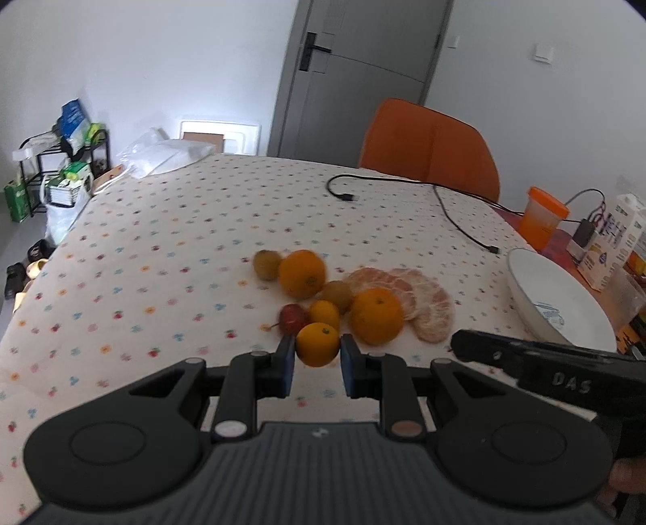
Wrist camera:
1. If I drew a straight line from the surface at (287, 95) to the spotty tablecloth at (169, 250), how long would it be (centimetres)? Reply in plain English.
From the surface at (287, 95) to the spotty tablecloth at (169, 250) it is 153.5 centimetres.
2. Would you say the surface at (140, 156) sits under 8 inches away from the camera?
No
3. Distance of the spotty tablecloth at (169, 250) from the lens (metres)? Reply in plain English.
The depth of the spotty tablecloth at (169, 250) is 0.259 metres.
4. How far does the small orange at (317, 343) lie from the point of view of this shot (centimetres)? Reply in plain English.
Looking through the camera, the small orange at (317, 343) is about 13.7 centimetres away.
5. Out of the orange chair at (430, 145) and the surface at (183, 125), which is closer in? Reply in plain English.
Of the surface at (183, 125) and the orange chair at (430, 145), the one nearer the lens is the orange chair at (430, 145).
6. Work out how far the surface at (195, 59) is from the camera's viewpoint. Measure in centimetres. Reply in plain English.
The surface at (195, 59) is at a depth of 123.2 centimetres.
